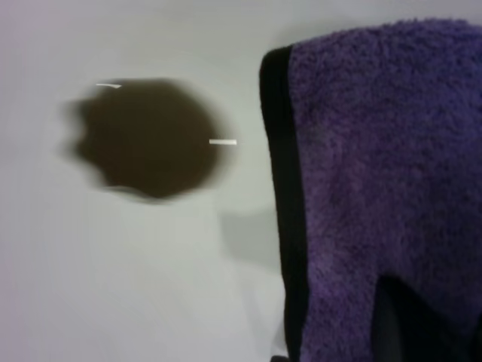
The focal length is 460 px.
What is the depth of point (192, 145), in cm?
21.3
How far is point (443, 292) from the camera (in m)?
0.108
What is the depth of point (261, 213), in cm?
21.5
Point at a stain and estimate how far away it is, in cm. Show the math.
Location: (147, 139)
Edge pixels: (76, 139), (208, 139)
Size in pixels = 208 - 76 = 132 px
Real size ~ 6.3 cm
Distance from the camera = focal length * real size / size in pixels = 460 * 6.3 / 132 = 22.0 cm
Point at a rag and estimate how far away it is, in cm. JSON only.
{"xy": [376, 151], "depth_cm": 10.9}
